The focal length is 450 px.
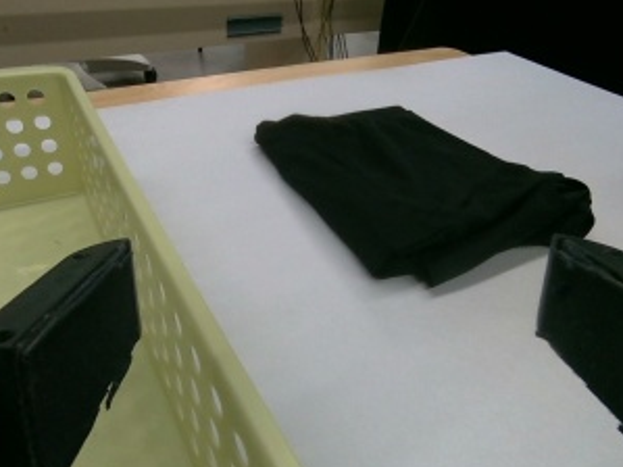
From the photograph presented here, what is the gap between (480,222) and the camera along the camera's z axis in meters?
0.275

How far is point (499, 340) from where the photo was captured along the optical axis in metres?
0.241

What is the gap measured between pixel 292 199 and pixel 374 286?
95 mm

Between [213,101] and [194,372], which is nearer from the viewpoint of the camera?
[194,372]

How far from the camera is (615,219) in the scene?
34.5 centimetres

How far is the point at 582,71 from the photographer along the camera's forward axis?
1.027 m

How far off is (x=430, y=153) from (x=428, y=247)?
13.4cm

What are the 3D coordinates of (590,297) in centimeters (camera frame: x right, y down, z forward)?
(4.8, 1.1, 8.0)

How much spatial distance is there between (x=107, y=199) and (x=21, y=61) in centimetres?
127.1

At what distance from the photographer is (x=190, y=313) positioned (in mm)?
127

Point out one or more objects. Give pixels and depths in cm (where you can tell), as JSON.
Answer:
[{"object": "basket", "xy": [151, 282]}, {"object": "cloth", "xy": [415, 188], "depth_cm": 32.9}]

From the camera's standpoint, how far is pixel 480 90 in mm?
535

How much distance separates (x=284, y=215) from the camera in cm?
30.6

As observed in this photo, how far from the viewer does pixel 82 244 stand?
259 mm

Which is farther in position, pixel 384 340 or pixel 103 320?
pixel 384 340

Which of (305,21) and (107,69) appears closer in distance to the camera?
(305,21)

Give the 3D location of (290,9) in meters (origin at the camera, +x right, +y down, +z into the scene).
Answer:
(-0.072, -0.757, 1.515)

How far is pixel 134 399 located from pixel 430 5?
1460mm
